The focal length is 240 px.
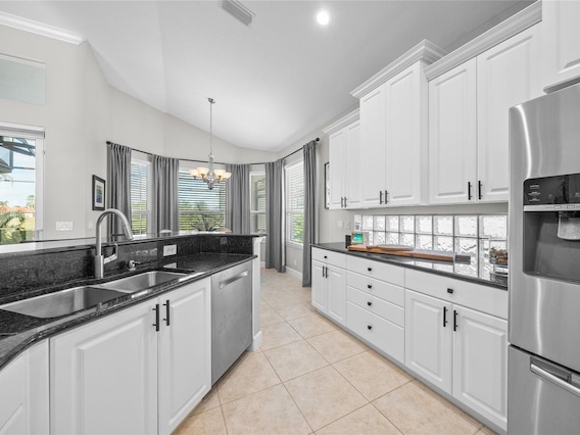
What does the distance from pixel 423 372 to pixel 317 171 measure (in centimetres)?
333

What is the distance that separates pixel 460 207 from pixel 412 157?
0.62 meters

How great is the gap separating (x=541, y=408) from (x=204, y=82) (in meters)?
4.65

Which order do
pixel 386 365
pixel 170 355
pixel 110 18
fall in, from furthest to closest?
1. pixel 110 18
2. pixel 386 365
3. pixel 170 355

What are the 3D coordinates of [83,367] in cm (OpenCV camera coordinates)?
(-76, 56, 94)

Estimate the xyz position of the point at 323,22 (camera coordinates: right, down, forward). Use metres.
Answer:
(0.31, -1.81, 2.26)

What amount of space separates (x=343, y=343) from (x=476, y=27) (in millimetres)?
3150

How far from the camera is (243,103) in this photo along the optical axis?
4.13m

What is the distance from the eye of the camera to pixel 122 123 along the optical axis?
4523mm

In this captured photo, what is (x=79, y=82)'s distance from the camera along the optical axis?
10.5 feet

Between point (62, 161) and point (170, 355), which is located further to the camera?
point (62, 161)

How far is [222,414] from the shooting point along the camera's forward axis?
159 centimetres

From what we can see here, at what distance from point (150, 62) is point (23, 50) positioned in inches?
51.2

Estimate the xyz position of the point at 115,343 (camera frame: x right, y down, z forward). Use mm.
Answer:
(-731, 532, 1059)

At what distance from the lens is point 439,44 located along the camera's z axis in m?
2.33

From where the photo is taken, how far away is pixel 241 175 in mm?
6177

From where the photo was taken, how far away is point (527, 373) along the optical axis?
104 cm

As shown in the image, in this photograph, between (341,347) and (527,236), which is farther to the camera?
(341,347)

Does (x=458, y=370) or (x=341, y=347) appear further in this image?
(x=341, y=347)

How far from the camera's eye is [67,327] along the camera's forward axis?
0.88 m

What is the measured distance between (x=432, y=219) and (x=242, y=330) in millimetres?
2092

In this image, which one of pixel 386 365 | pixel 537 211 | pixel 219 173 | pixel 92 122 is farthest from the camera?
pixel 219 173

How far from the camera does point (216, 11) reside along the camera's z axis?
2.47 metres
